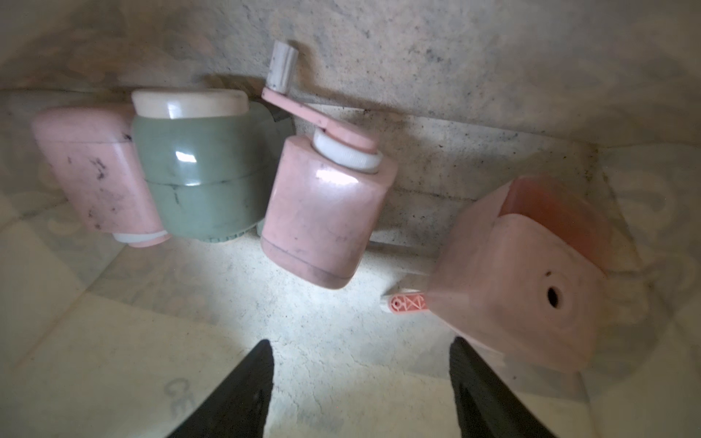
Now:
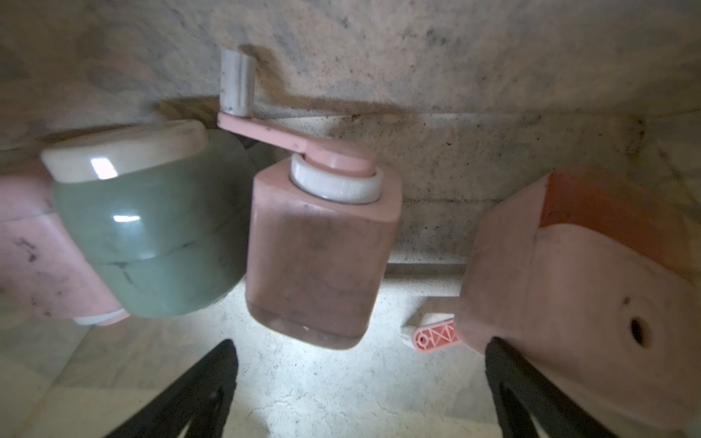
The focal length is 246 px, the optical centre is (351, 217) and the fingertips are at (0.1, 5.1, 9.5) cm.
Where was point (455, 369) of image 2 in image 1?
[421, 336]
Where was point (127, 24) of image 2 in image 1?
[208, 9]
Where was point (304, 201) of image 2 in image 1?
[321, 161]
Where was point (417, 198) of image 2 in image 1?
[409, 189]
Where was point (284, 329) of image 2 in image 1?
[288, 264]
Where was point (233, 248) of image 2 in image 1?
[255, 194]
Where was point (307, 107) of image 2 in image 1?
[329, 96]
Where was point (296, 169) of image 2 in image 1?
[317, 138]
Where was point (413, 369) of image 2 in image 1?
[386, 333]
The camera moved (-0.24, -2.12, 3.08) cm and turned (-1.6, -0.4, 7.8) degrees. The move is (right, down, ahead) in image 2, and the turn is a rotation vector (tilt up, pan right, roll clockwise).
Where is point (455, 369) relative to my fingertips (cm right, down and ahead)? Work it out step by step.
In image 1: (421, 336)
Lens distortion: small
Corrected for the turn = (421, 336) rotated by (1.6, 0.4, -7.8) degrees = (437, 317)
Disparity in y = 317 - 369 = -52 px
Pixels from centre = 317 - 217 = 100 px
Depth = (focal length * move down - pixels from centre * move ahead) / disparity = (246 * (-2.12) - 100 * 3.08) / (-52) = (-521.52 - 308) / (-52) = -829.52 / (-52) = 16.0 cm
Right of the camera: about 6.8 cm
Down from the camera: about 9.3 cm
Offset = (right, down, depth) - fingertips = (6.8, 9.3, 16.0) - (0.1, 5.1, 9.5) = (6.7, 4.2, 6.5) cm
Between the fingers? no
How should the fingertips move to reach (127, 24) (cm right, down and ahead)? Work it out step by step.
In image 1: (208, 9)
Lens distortion: small
Corrected for the turn = (208, 9) rotated by (1.6, 0.4, -7.8) degrees = (179, 20)
Disparity in x = 179 - 127 = 52 px
Pixels from centre = 179 - 351 = -172 px
Depth = (focal length * move right - pixels from centre * move ahead) / disparity = (246 * (-0.24) - (-172) * 3.08) / 52 = (-59.04 - (-529.76)) / 52 = 470.72 / 52 = 9.1 cm
Right of the camera: about -8.3 cm
Down from the camera: about -6.6 cm
Offset = (right, down, depth) - fingertips = (-8.3, -6.6, 9.1) - (0.1, 5.1, 9.5) = (-8.4, -11.7, -0.4) cm
Between the fingers? no
